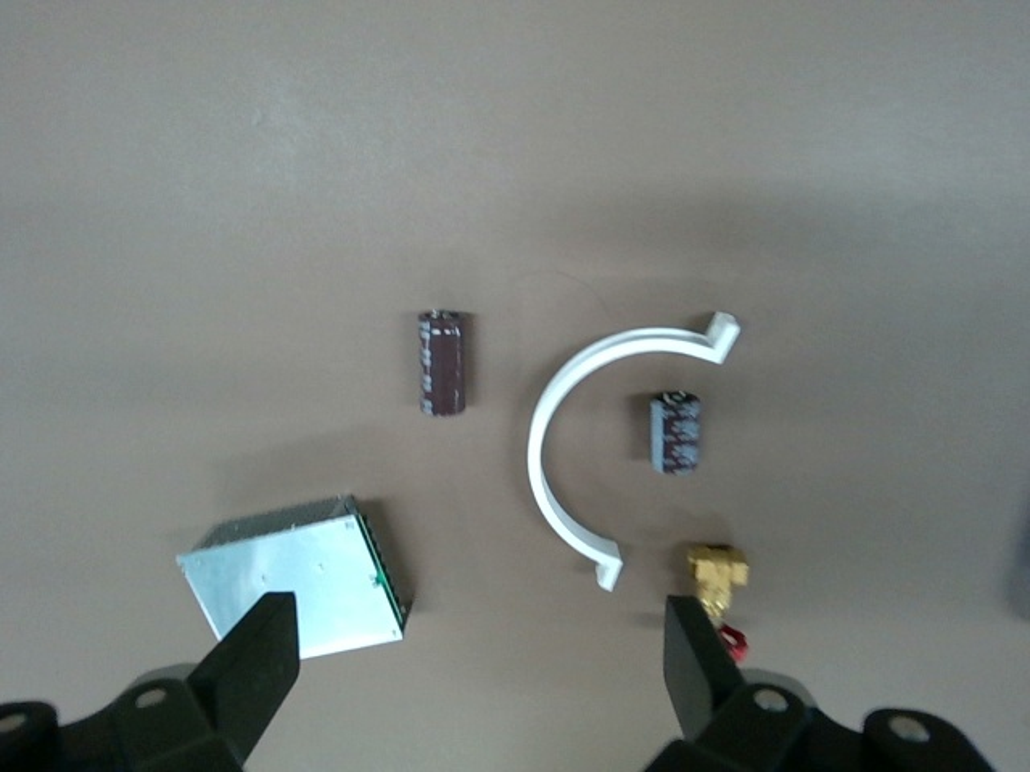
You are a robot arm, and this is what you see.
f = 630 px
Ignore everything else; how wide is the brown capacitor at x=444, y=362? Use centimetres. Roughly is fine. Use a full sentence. The real-world width of the brown capacitor at x=444, y=362 is close to 3 centimetres.
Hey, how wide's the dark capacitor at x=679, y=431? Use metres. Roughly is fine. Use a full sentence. The dark capacitor at x=679, y=431 measures 0.03 metres across.
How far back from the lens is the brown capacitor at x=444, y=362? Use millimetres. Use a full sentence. The estimated depth of the brown capacitor at x=444, y=362 from the camera is 379 millimetres.
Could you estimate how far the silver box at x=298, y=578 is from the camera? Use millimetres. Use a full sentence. From where the picture was taken, the silver box at x=298, y=578 is about 414 millimetres away.
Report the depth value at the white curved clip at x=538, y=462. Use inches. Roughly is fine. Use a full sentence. The estimated depth of the white curved clip at x=538, y=462 from the camera is 16 inches.
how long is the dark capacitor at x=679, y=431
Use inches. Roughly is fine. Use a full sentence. The estimate for the length of the dark capacitor at x=679, y=431 is 2 inches.
